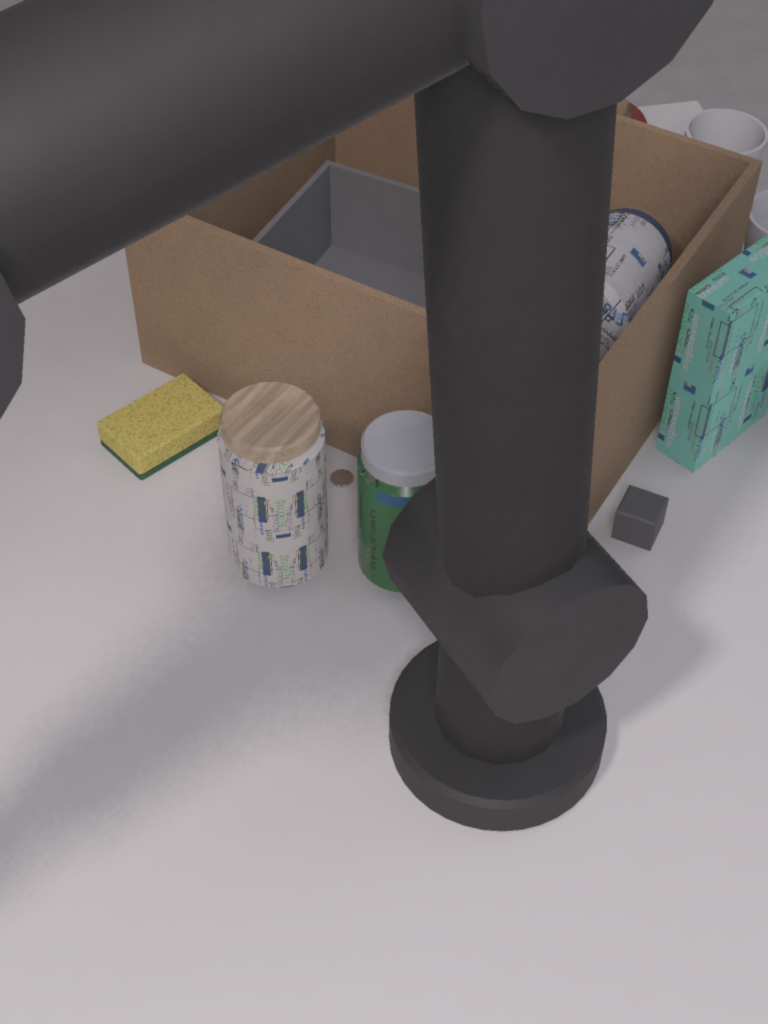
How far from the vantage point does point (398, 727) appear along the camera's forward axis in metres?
0.94

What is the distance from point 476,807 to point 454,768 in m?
0.03

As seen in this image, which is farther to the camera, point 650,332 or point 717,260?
point 717,260

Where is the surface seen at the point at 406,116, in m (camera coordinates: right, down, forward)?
(0.020, -0.350, 1.283)

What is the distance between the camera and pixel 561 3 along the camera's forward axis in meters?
0.49

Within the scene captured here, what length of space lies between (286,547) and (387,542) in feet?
0.58

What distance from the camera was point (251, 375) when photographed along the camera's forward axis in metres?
1.15

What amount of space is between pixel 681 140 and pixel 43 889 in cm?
73.6

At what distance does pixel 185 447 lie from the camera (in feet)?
3.75

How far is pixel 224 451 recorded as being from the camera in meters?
0.97

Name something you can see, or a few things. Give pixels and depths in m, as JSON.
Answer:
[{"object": "coin", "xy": [342, 478], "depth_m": 1.131}, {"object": "box", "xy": [719, 361], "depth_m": 1.053}]

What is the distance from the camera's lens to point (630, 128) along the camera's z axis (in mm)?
1168

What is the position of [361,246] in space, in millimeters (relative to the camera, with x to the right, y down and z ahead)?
(-20, -239, 1306)

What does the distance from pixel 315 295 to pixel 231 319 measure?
0.321 ft

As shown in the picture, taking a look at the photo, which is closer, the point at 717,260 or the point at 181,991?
the point at 181,991

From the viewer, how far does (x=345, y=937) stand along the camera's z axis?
0.88 metres

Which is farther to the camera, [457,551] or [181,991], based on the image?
[181,991]

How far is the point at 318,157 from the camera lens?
1.33 m
